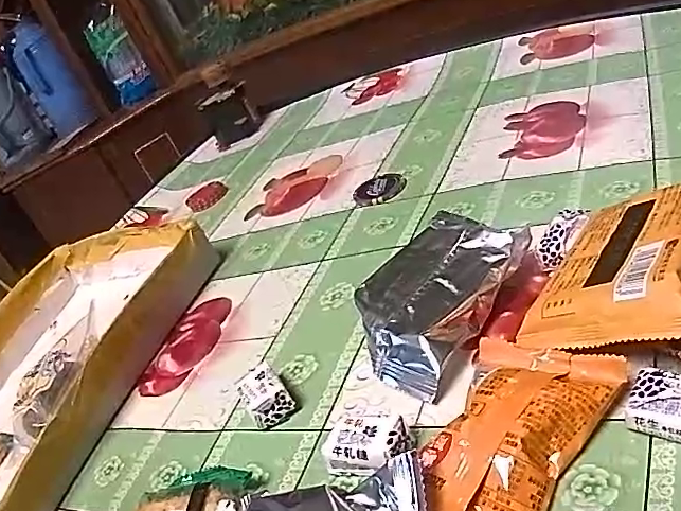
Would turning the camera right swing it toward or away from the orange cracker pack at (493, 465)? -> Toward
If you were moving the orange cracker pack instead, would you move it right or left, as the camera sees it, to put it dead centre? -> Left
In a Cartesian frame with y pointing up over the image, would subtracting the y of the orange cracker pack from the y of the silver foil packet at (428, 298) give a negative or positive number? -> Positive
